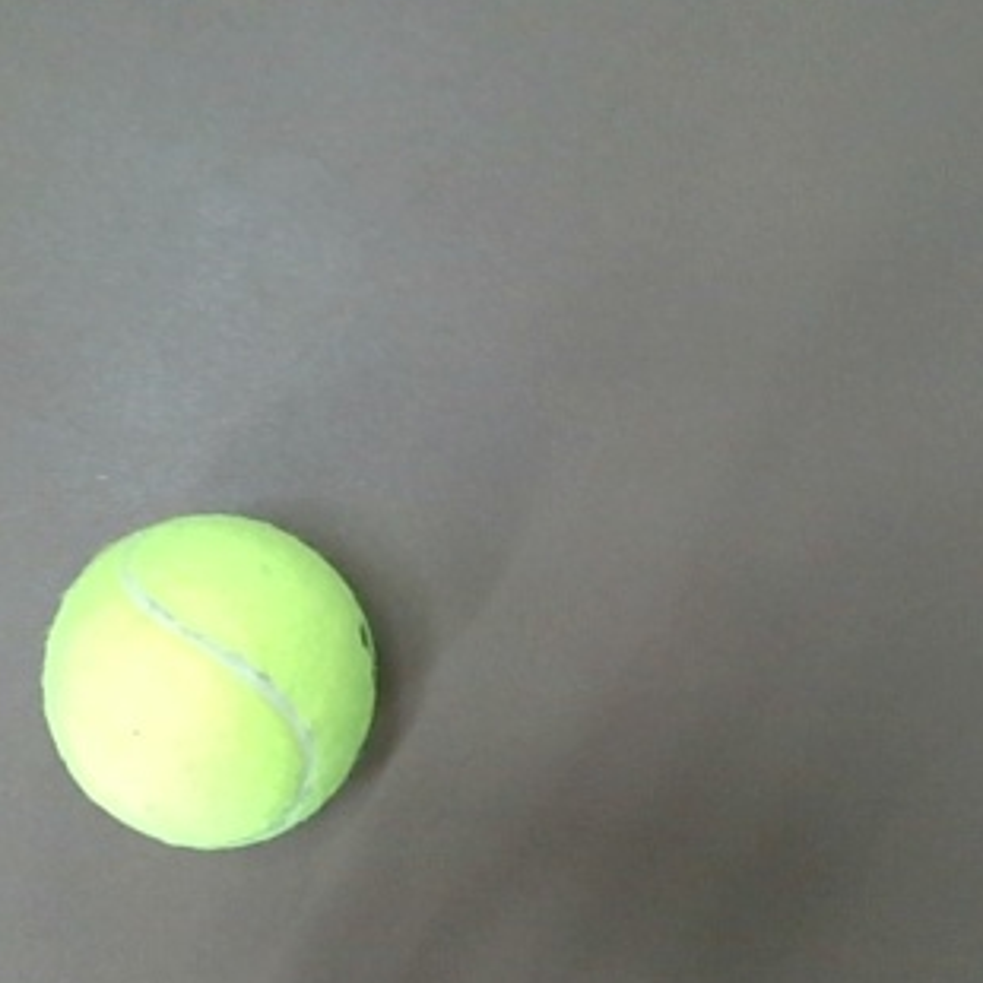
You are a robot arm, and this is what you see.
<question>How wide do my fingers need to spread to hold the tennis ball? I need it in meters. Return JSON.</question>
<answer>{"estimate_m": 0.064}</answer>
